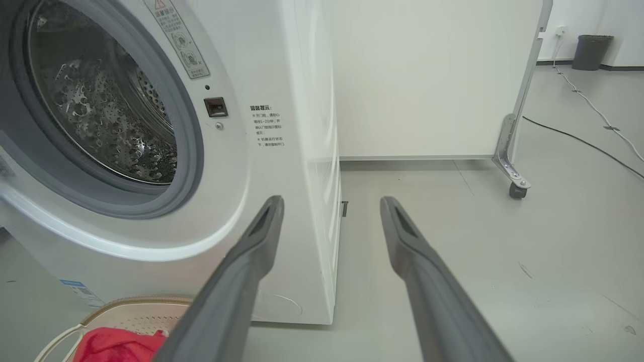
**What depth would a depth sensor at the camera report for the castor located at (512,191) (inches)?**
31.4

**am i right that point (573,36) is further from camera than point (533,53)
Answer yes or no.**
yes

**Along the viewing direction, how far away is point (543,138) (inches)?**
44.8

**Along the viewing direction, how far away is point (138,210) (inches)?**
14.7

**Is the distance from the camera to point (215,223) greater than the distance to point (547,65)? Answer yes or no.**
no

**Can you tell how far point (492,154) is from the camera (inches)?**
35.1

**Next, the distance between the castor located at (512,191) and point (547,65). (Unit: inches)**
105.6

